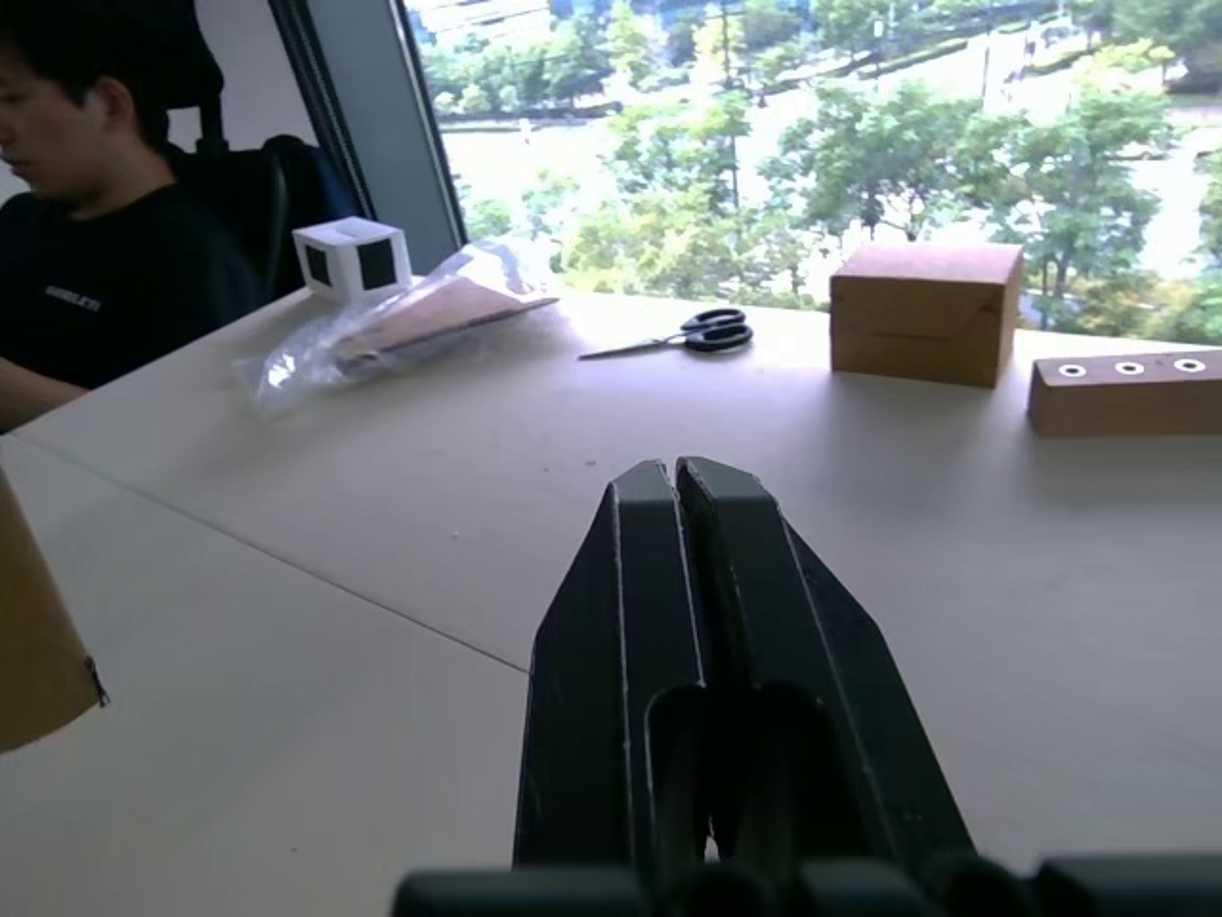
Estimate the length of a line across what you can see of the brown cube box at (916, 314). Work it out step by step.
Real size ≈ 10.3 cm
Opposite edges: (828, 313), (1015, 317)
Size in pixels = √((1015 − 828)² + (317 − 313)²) = 187 px
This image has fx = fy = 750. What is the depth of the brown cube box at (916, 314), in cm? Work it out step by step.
Distance = focal length × real size / size in pixels = 750 × 10.3 / 187 = 41.3 cm
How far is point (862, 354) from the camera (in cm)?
46.0
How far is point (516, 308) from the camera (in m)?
0.60
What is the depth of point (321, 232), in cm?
68.3
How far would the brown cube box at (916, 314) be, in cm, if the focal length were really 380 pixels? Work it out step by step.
Distance = focal length × real size / size in pixels = 380 × 10.3 / 187 = 20.9 cm
